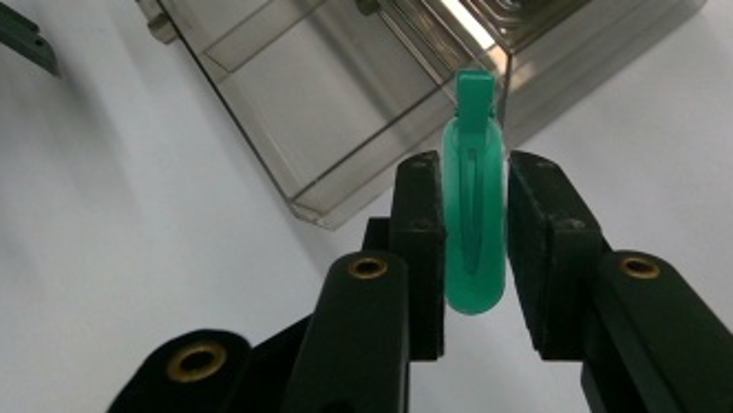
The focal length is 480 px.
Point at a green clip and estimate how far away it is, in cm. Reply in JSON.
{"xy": [471, 160], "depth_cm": 9.1}
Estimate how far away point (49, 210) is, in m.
0.26
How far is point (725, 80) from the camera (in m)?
0.23
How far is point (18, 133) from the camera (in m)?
0.27
